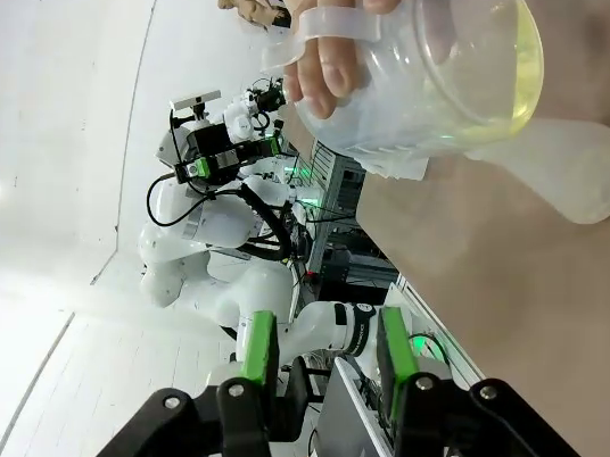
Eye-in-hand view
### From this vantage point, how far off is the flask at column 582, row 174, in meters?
Its depth is about 0.301 m.

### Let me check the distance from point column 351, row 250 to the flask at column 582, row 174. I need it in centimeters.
About 207.1 cm, straight-line.

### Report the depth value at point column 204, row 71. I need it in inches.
Roughly 163.2 in.

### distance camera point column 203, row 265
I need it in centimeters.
Roughly 101.8 cm from the viewpoint.

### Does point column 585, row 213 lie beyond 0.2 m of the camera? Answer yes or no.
Yes

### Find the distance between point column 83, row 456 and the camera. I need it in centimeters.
The depth is 216.4 cm.

